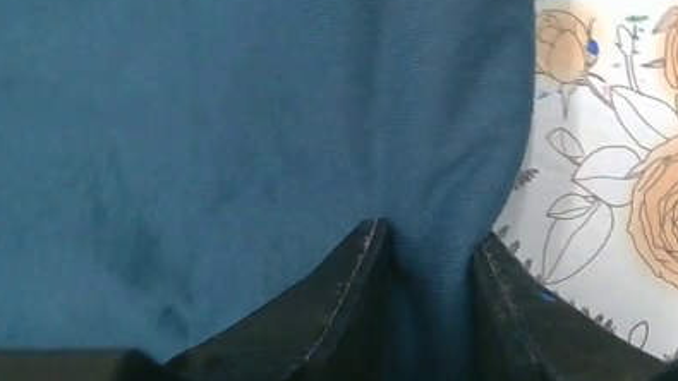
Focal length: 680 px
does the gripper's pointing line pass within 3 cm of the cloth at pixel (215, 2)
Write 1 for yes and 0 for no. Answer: 0
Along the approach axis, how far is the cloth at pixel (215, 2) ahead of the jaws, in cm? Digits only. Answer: 4.8
